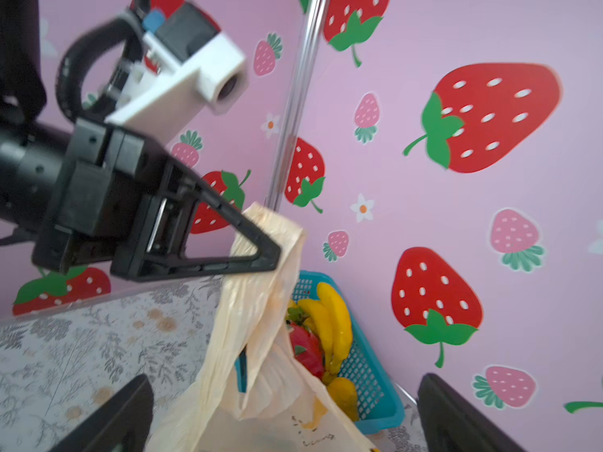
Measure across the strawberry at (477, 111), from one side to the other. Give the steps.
True span ≈ 16.5 cm
Edge pixels: (446, 75), (510, 150)
Span in the image = √((510 − 446)² + (150 − 75)²) = 99 px
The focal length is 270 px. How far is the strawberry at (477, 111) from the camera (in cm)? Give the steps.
Depth = focal length × true span ÷ span in the image = 270 × 16.5 ÷ 99 = 45.0 cm
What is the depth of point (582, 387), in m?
0.400
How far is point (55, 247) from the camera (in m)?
0.114
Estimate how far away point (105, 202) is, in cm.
12.0
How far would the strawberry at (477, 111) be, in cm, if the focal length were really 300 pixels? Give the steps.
Depth = focal length × true span ÷ span in the image = 300 × 16.5 ÷ 99 = 50.0 cm
